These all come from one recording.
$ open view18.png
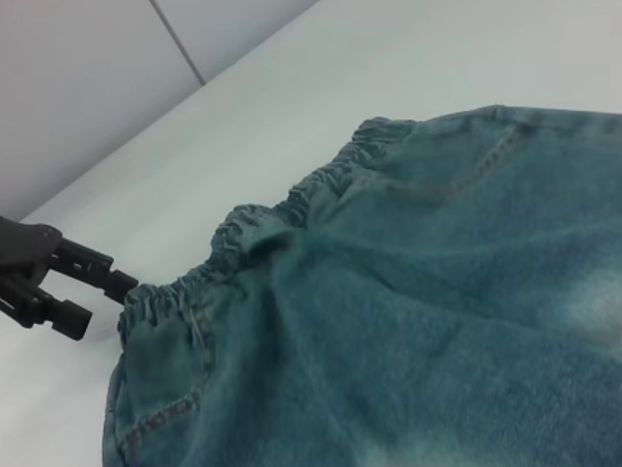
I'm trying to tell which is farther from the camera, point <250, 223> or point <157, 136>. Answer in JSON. {"answer": "point <157, 136>"}
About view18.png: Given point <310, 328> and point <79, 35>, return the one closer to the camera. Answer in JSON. {"answer": "point <310, 328>"}
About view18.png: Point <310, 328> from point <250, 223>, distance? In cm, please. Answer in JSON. {"answer_cm": 13.2}
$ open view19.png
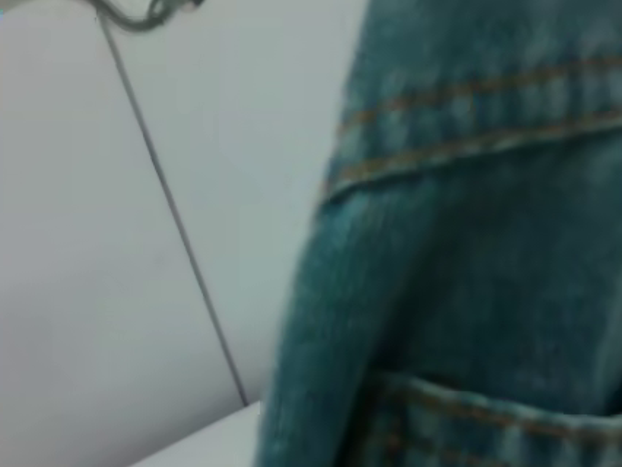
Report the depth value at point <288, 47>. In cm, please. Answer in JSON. {"answer_cm": 68.4}
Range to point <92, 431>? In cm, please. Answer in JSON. {"answer_cm": 63.8}
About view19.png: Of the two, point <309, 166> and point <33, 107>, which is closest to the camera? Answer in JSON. {"answer": "point <33, 107>"}
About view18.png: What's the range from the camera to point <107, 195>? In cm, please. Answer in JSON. {"answer_cm": 81.3}
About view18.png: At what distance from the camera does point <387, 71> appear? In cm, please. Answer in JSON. {"answer_cm": 72.6}
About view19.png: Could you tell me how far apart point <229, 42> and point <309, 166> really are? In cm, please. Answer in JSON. {"answer_cm": 11.3}
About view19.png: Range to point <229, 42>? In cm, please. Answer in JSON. {"answer_cm": 66.4}
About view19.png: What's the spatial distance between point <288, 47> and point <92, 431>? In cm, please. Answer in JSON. {"answer_cm": 32.3}
